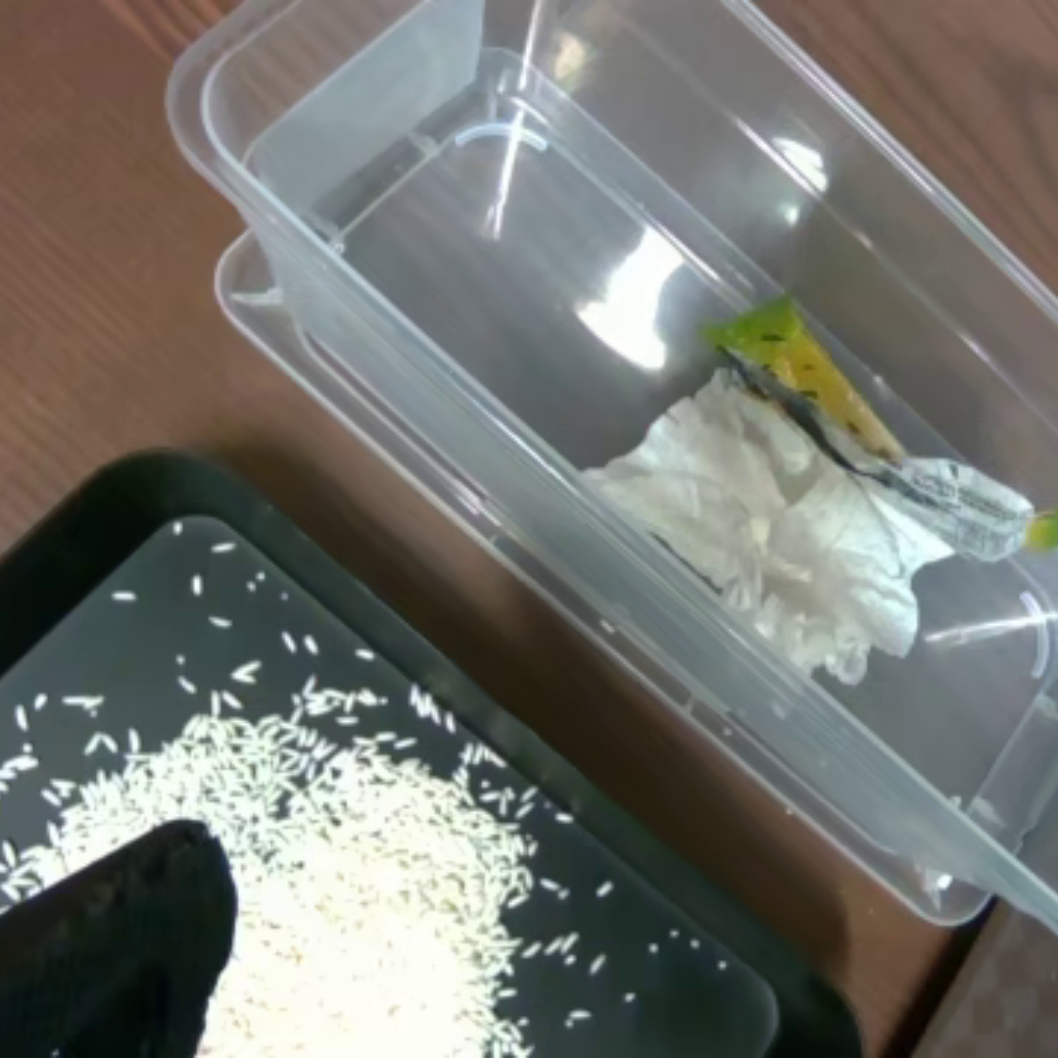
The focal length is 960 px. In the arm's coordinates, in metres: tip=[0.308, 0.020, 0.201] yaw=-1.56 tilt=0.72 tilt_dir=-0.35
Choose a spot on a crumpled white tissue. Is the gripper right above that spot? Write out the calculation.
Crumpled white tissue: at (777, 530)
Where the gripper would land: (442, 775)
Gap right in the image ≈ 0.094 m
Gap up in the image ≈ 0.075 m
Image right, in the arm's axes = (cos(yaw), sin(yaw)) = (cos(-1.56), sin(-1.56)) = (0.011, -1.000)
Image up, in the arm's axes = (-sin(yaw), cos(yaw)) = (1.000, 0.011)
Move = gap right × image right + gap up × image up = 0.094 × (0.011, -1.000) + 0.075 × (1.000, 0.011) = (0.076, -0.093) m
New position = tip + move = (0.308, 0.020) + (0.076, -0.093) = (0.384, -0.073) m
Distance to move = √(0.076² + (-0.093)²) = 0.120 m
Lined up (within 0.02 m)? 0.120 ≥ 0.02, so no
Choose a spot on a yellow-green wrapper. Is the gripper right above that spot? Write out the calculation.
Yellow-green wrapper: at (815, 383)
Where the gripper would land: (442, 775)
Gap right in the image ≈ 0.111 m
Gap up in the image ≈ 0.127 m
Image right, in the arm's axes = (cos(yaw), sin(yaw)) = (cos(-1.56), sin(-1.56)) = (0.011, -1.000)
Image up, in the arm's axes = (-sin(yaw), cos(yaw)) = (1.000, 0.011)
Move = gap right × image right + gap up × image up = 0.111 × (0.011, -1.000) + 0.127 × (1.000, 0.011) = (0.128, -0.110) m
New position = tip + move = (0.308, 0.020) + (0.128, -0.110) = (0.436, -0.090) m
Distance to move = √(0.128² + (-0.110)²) = 0.169 m
Lined up (within 0.02 m)? 0.169 ≥ 0.02, so no
